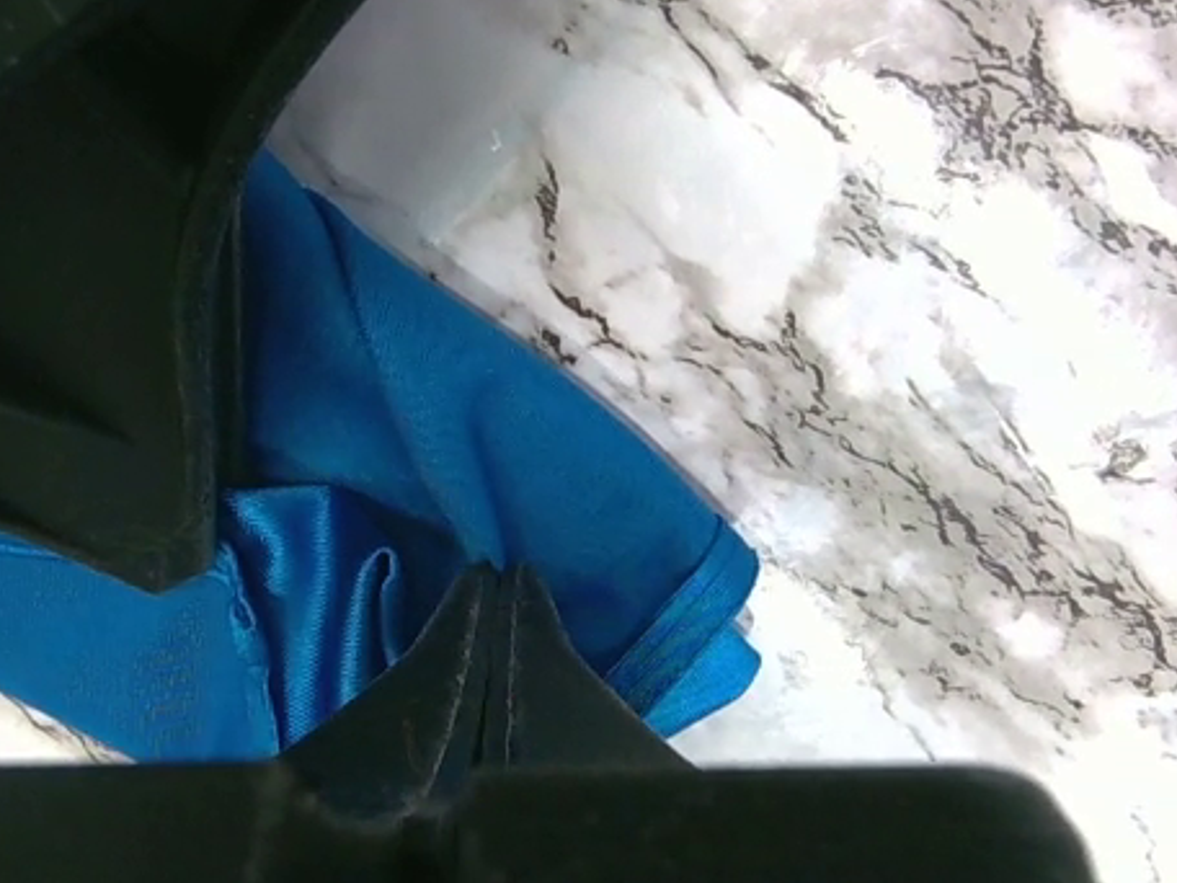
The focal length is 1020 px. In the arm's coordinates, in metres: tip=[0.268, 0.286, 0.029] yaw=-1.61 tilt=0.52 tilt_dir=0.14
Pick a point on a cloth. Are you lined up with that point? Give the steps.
Cloth: at (424, 450)
Going straight down, the gripper lands at: (515, 546)
Gap right in the image ~ -0.011 m
Gap up in the image ~ 0.022 m
Image right, in the arm's axes = (cos(yaw), sin(yaw)) = (cos(-1.61), sin(-1.61)) = (-0.039, -0.999)
Image up, in the arm's axes = (-sin(yaw), cos(yaw)) = (0.999, -0.039)
Move = gap right * image right + gap up * image up = -0.011 * (-0.039, -0.999) + 0.022 * (0.999, -0.039) = (0.022, 0.010) m
Goal = tip + move = (0.268, 0.286) + (0.022, 0.010) = (0.290, 0.296) m
Distance to move = sqrt(0.022**2 + 0.010**2) = 0.024 m
Lined up (within 0.02 m)? 0.024 >= 0.02, so no
